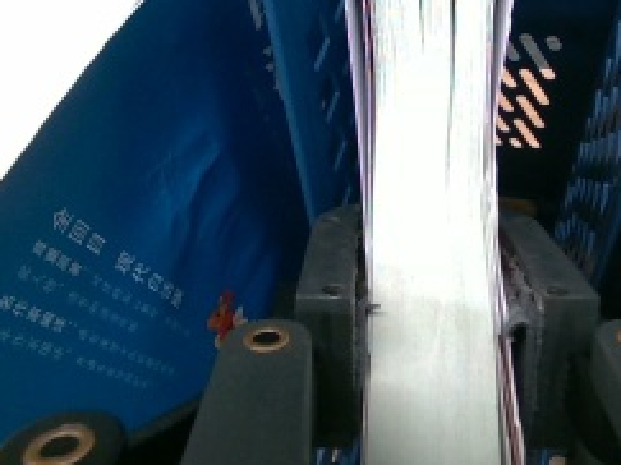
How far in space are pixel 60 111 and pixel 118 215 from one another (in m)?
0.032

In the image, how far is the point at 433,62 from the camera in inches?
3.75

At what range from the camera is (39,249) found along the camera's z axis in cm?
11.8

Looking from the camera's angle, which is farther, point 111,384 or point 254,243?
point 254,243

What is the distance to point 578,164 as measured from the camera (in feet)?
0.768

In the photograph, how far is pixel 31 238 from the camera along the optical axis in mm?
116

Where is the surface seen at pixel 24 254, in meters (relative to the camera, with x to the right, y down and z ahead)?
(-0.055, 0.004, 0.115)

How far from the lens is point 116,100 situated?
0.123m

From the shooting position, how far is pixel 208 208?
0.558ft

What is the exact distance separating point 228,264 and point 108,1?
9.2 cm

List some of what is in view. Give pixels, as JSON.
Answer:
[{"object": "thin book", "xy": [433, 164]}]

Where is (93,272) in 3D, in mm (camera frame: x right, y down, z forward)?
(-49, 9, 134)

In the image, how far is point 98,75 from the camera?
0.378 feet

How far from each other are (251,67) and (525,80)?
14.0 cm

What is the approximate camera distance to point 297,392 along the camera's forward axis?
0.202ft

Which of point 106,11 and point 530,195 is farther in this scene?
point 530,195

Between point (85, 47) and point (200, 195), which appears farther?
point (200, 195)

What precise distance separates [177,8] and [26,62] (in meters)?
0.033
